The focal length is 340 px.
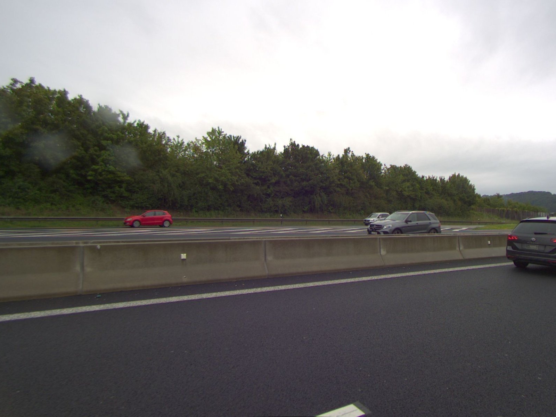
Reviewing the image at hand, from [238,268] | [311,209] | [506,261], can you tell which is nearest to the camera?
[238,268]

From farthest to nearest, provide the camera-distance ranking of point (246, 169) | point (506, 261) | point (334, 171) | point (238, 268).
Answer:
1. point (334, 171)
2. point (246, 169)
3. point (506, 261)
4. point (238, 268)

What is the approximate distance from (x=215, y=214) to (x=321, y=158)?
68.6ft

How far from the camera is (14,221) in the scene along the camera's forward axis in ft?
91.3

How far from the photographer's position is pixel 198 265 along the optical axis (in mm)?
6999

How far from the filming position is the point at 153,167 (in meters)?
38.7

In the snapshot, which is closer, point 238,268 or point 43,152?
point 238,268

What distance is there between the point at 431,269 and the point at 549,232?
2.79 meters

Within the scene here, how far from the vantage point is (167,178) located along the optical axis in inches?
1487

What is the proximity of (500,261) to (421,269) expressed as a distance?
2.78 meters

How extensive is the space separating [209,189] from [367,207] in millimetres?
29628

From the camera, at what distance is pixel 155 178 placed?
1524 inches

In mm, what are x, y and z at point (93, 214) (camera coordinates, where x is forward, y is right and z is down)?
(33299, -17457, 539)

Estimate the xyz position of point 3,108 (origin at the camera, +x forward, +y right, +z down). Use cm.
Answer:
(3331, -2563, -898)

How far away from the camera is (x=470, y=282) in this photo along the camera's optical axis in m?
6.99

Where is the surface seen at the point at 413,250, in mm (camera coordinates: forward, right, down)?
(10016, 4055, 1196)

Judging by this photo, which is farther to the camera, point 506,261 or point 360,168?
point 360,168

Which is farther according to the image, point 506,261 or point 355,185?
point 355,185

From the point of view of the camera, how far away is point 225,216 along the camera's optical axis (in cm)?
3784

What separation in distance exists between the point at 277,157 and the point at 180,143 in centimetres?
1413

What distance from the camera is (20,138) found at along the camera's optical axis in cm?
3104

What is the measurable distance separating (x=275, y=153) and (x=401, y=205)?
29.9 metres

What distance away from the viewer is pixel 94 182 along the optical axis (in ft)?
115
